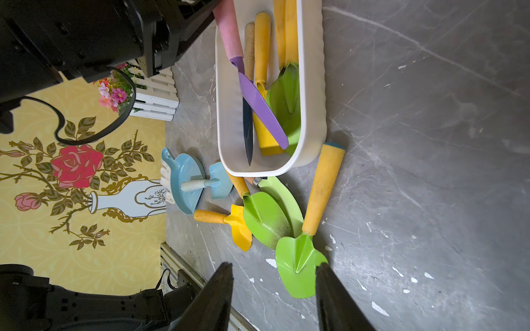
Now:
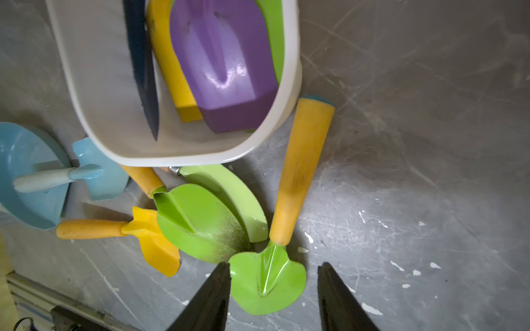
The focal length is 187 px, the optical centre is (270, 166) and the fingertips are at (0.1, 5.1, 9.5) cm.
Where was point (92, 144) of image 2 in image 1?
[218, 166]
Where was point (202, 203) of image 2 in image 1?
[268, 204]
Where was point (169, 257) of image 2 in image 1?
[246, 240]
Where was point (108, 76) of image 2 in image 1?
[233, 132]
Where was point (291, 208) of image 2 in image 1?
[315, 211]
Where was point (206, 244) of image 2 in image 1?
[267, 233]
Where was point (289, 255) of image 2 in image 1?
[315, 244]
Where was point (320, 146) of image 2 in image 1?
[335, 172]
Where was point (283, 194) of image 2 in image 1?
[310, 201]
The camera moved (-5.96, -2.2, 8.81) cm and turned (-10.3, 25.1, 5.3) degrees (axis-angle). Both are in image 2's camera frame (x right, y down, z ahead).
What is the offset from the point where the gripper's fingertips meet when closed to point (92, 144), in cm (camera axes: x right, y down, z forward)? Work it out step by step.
In image 1: (218, 166)
Lens distortion: small
Corrected for the turn = (218, 166) rotated by (10.3, -25.1, -5.3) degrees = (106, 138)
Shift in x = 106 - 92 = 14 px
Pixels from centre = 106 - 270 = -164 px
Depth = (focal length · move right - pixels from centre · move ahead) / shift = (187 · (-5.96) - (-164) · 8.81) / 14 = (-1114.52 - (-1444.84)) / 14 = 330.32 / 14 = 23.6 cm
Right of the camera ≈ -22.6 cm
Down from the camera ≈ -2.6 cm
From the fingertips = (right, down, depth) - fingertips = (-22.6, -2.6, 23.6) - (0.1, 5.1, 9.5) = (-22.7, -7.7, 14.1) cm
Would closing now pinch that exact spot? no
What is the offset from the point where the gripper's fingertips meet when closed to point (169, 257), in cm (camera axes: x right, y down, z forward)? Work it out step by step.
In image 1: (246, 240)
Lens distortion: small
Corrected for the turn = (246, 240) rotated by (10.3, -25.1, -5.3) degrees = (162, 217)
Shift in y = 217 - 257 = -40 px
Pixels from centre = 217 - 166 = 51 px
Depth = (focal length · move down - pixels from centre · move ahead) / shift = (187 · (-2.2) - 51 · 8.81) / (-40) = (-411.4 - 449.31) / (-40) = -860.71 / (-40) = 21.5 cm
Right of the camera ≈ -11.6 cm
Down from the camera ≈ 9.8 cm
From the fingertips = (right, down, depth) - fingertips = (-11.6, 9.8, 21.5) - (0.1, 5.1, 9.5) = (-11.7, 4.7, 12.0) cm
Would closing now pinch that exact spot? no
